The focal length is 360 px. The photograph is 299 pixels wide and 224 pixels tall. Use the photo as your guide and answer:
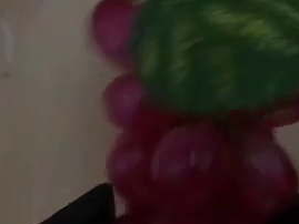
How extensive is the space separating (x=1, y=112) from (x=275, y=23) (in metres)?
0.097

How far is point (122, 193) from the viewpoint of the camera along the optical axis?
88mm

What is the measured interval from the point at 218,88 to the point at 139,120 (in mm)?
21

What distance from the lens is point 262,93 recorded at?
0.255 ft

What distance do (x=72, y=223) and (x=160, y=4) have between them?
5.1 centimetres

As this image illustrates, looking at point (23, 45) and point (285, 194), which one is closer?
point (285, 194)

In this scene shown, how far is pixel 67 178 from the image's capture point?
0.135 m

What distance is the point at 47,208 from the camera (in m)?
0.135

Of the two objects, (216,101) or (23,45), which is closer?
(216,101)

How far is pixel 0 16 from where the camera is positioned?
0.427 feet

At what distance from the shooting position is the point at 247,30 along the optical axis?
7.7 centimetres

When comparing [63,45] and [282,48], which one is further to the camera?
[63,45]

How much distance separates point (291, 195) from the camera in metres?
0.085

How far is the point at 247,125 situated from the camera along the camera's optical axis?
0.083 metres

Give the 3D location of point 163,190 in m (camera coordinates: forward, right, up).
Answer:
(0.081, 0.003, -0.018)

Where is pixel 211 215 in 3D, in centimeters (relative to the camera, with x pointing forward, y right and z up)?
(8.3, 1.5, -2.5)

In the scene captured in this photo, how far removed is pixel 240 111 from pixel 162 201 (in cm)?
2.7

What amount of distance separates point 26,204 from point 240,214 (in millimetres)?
85

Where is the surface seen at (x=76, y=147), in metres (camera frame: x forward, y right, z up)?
(0.135, -0.027, -0.013)

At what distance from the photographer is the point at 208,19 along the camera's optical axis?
78 mm
